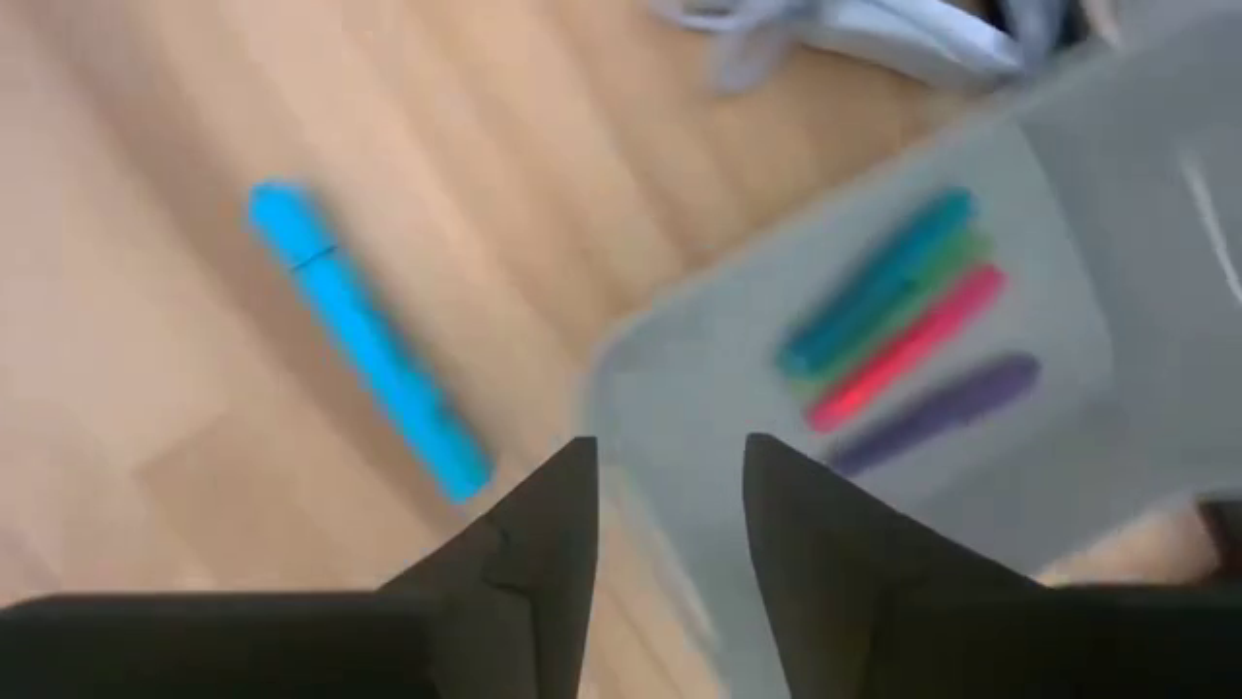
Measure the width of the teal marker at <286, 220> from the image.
1.6 centimeters
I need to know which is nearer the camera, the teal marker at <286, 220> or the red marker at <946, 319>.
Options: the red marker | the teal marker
the teal marker
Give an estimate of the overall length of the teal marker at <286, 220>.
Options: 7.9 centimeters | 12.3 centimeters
12.3 centimeters
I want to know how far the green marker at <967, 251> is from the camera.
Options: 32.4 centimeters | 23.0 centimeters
23.0 centimeters
